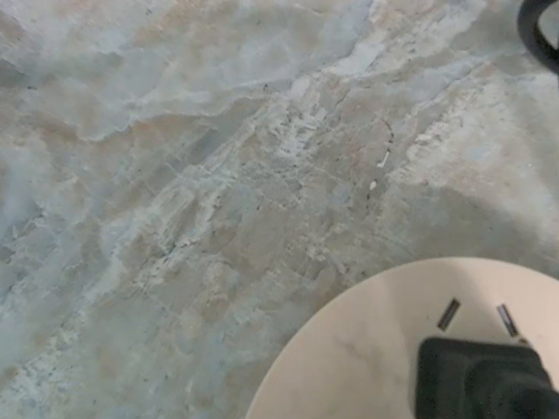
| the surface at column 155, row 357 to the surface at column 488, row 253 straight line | 9.8 centimeters |
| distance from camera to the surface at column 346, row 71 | 16.0 centimeters |
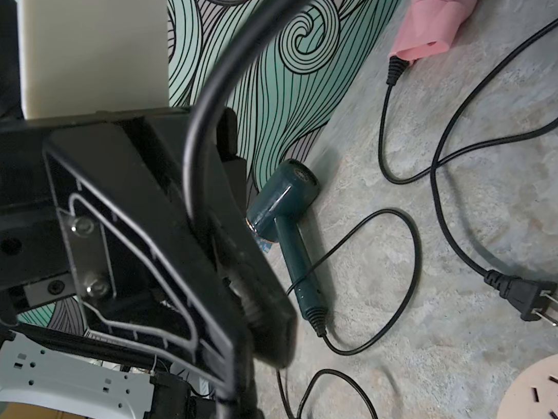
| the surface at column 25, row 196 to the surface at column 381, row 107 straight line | 47.6 centimeters |
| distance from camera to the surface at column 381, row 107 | 50.5 centimeters |
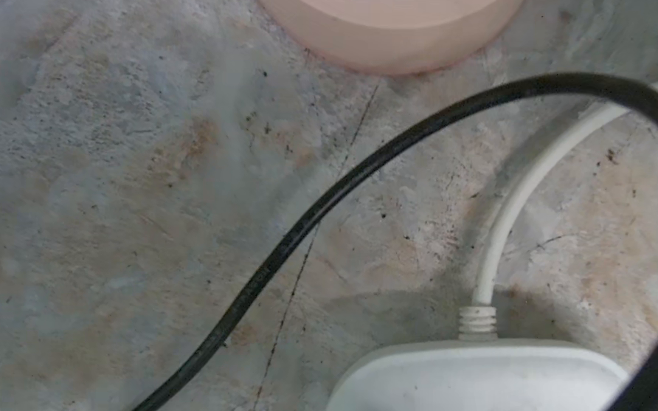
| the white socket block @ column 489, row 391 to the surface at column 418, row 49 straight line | 9.9 centimeters |
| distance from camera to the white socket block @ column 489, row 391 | 12.8 centimeters |
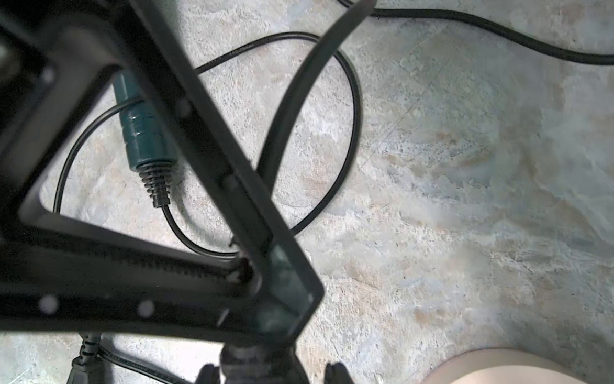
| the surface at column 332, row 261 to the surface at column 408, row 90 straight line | 11.2 centimeters |
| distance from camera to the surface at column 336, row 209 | 23.1 centimeters |
